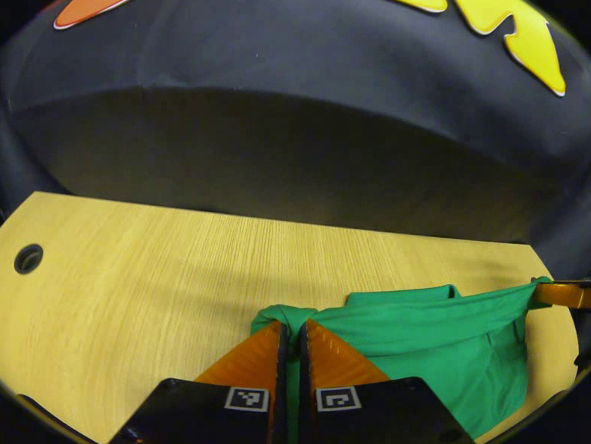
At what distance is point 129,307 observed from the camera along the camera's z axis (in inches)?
7.62

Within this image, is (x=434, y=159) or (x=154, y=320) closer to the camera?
(x=154, y=320)

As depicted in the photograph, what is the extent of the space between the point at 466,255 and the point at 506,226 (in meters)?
0.113

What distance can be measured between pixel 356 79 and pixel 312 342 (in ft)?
0.775

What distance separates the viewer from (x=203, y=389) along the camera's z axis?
63 millimetres

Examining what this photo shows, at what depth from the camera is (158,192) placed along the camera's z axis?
0.272m

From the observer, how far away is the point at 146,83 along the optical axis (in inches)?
6.68

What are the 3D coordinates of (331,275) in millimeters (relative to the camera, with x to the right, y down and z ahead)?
(43, 73, 283)

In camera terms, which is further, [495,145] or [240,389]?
[495,145]

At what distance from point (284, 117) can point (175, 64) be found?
0.127 metres

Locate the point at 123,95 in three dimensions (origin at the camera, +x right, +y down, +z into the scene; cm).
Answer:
(-18.3, -15.3, 17.4)

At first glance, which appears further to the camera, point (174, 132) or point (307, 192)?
point (307, 192)

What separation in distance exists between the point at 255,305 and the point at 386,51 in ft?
1.021

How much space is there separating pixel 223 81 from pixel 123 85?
11.6 centimetres

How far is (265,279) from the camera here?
263 mm

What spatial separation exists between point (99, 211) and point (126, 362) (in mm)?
268

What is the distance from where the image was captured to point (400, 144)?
22.8 cm

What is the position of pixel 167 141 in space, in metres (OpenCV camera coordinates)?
(-0.137, -0.099, 0.220)

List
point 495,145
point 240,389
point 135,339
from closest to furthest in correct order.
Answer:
point 240,389 → point 135,339 → point 495,145

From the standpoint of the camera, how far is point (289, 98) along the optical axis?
0.196 m

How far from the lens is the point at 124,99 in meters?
0.177

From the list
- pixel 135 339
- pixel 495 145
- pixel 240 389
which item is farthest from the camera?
pixel 495 145

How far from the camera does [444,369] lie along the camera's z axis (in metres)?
0.166
